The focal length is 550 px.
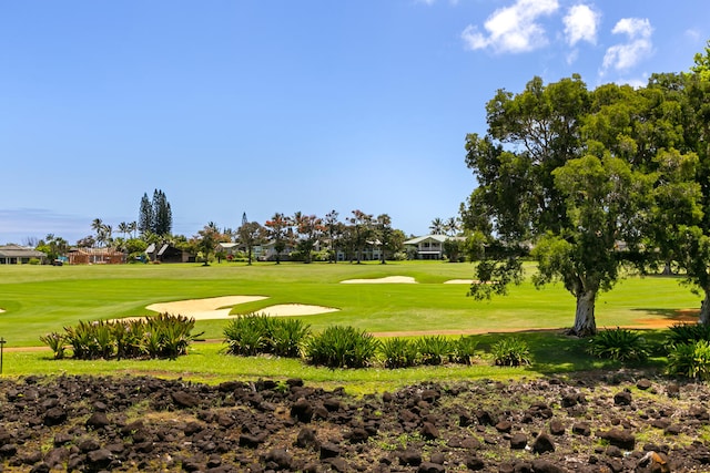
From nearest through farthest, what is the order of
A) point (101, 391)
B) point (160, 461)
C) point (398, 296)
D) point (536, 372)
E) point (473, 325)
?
1. point (160, 461)
2. point (101, 391)
3. point (536, 372)
4. point (473, 325)
5. point (398, 296)

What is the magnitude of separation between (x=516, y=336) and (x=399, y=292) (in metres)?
19.7

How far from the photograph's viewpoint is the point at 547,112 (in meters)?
19.2

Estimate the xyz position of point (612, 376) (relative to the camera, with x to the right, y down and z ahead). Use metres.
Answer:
(6.67, 3.62, 14.23)

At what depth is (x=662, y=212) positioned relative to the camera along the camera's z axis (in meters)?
15.6

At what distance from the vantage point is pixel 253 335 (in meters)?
17.1

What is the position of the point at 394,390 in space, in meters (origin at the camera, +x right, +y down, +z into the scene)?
(0.90, 3.51, 12.52)

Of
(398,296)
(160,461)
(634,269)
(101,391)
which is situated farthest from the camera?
(398,296)

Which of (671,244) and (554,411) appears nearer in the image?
(554,411)

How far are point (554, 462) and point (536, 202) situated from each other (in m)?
12.5

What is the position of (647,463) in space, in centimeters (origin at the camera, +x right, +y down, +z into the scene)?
(456, 355, 859)

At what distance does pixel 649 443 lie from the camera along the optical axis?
9.64 m

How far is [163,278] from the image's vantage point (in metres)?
62.6

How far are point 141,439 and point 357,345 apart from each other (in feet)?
23.5

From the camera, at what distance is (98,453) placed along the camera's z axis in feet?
26.6

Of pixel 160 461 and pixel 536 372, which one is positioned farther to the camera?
pixel 536 372

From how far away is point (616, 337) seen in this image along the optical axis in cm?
1639

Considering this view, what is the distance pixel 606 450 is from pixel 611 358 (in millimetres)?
7722

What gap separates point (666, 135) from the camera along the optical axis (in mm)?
16953

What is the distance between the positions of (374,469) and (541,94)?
15359mm

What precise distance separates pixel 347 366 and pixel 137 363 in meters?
5.79

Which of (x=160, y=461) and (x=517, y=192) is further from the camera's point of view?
(x=517, y=192)

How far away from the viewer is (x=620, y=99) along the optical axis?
18.7 m
